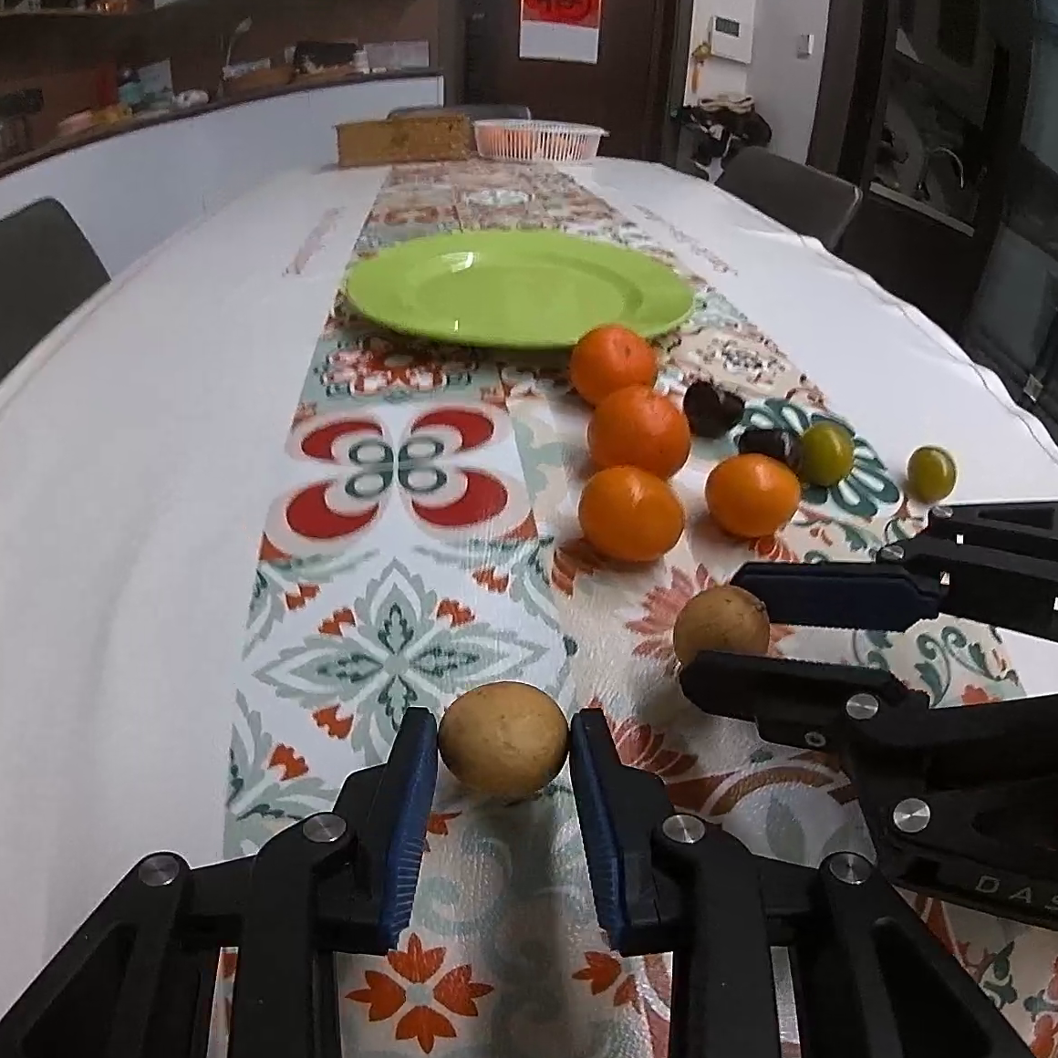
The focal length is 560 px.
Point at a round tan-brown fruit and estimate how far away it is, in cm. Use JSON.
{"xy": [503, 738], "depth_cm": 11.3}
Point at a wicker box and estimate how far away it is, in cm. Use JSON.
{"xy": [402, 140], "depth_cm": 78.9}
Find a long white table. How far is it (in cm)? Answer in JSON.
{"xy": [54, 510], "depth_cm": 20.2}
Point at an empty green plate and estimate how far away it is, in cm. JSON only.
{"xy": [519, 295], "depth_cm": 32.6}
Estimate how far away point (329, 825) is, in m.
0.078
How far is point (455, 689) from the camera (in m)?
0.154
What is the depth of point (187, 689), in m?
0.150
